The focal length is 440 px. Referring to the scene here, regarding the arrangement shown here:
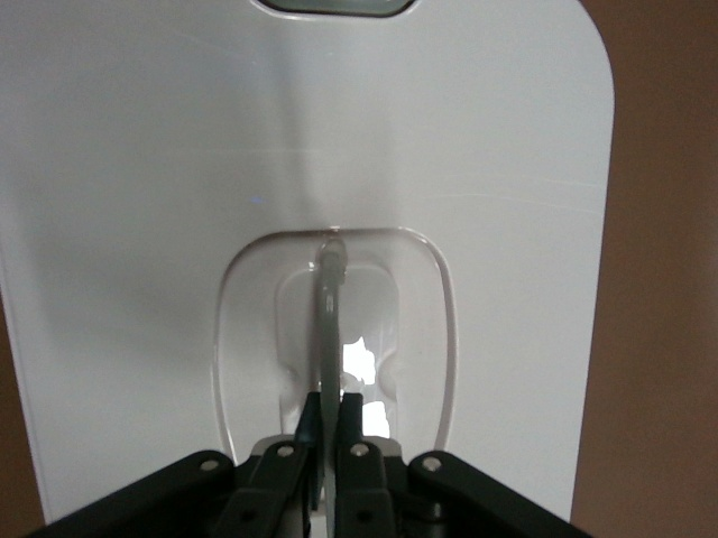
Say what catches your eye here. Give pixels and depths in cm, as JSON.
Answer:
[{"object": "thin handle", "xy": [331, 325], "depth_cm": 18.9}]

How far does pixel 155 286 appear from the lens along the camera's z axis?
7.86 inches

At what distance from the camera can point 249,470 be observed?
11.7 centimetres

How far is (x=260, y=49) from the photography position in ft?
0.594

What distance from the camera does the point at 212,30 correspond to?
6.97 inches

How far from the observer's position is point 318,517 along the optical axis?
0.483 ft

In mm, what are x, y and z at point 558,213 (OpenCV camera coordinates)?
(107, -33, 236)

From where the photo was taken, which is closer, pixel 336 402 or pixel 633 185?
pixel 336 402

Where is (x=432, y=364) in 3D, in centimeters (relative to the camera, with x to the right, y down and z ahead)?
(3.9, 5.1, 24.1)

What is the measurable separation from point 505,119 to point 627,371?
11.85 inches

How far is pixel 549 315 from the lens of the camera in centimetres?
26.8

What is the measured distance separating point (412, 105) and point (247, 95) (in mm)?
74

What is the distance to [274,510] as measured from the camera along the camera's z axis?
0.287ft

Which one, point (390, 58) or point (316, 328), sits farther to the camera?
point (316, 328)

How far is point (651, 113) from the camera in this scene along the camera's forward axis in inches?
13.84

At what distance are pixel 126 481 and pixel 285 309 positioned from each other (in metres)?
0.121

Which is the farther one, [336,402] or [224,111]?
[224,111]

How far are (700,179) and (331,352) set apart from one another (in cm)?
37.2
